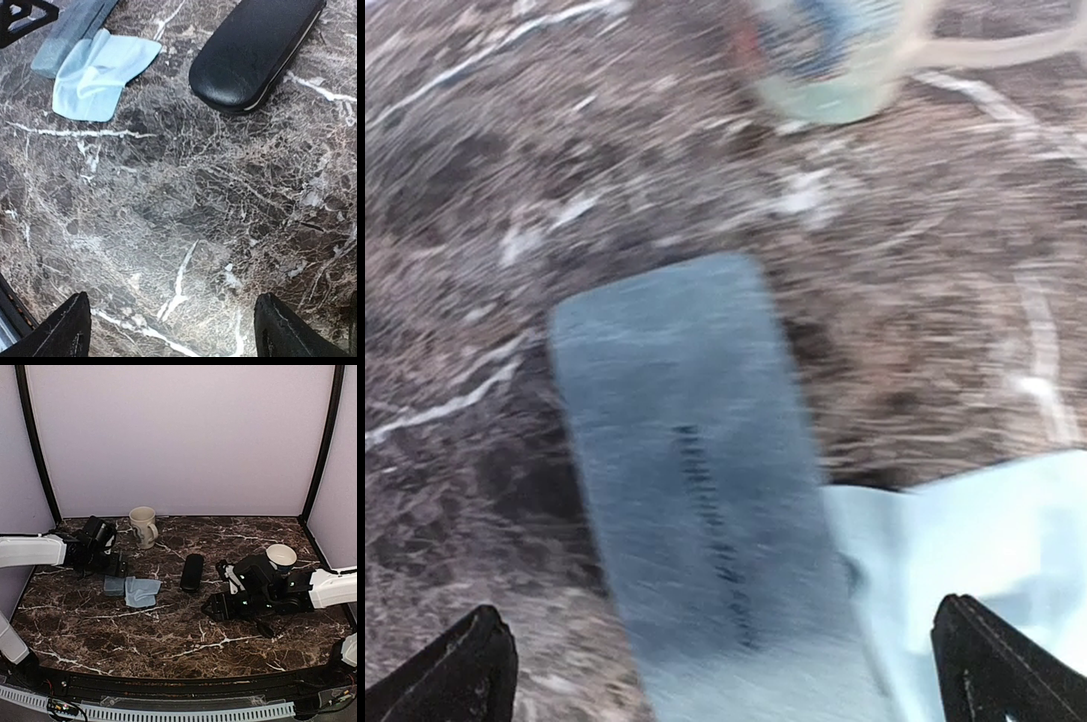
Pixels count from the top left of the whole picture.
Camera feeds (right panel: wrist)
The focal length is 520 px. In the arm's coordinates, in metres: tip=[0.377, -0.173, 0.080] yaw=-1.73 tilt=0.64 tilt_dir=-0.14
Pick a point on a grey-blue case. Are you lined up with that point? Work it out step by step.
Grey-blue case: at (683, 482)
Spot straight below the gripper: (728, 595)
Error right in the picture ≈ -0.011 m
Error up in the picture ≈ 0.032 m
Picture right, in the arm's axes = (cos(yaw), sin(yaw)) = (cos(-1.73), sin(-1.73)) = (-0.159, -0.987)
Picture up, in the arm's axes = (-sin(yaw), cos(yaw)) = (0.987, -0.159)
Move = error right * picture right + error up * picture up = -0.011 * (-0.159, -0.987) + 0.032 * (0.987, -0.159) = (0.033, 0.006) m
New position = tip + move = (0.377, -0.173) + (0.033, 0.006) = (0.410, -0.167) m
Length of the move = sqrt(0.033^2 + 0.006^2) = 0.034 m
Lined up (within 0.02 m)? 0.034 >= 0.02, so no
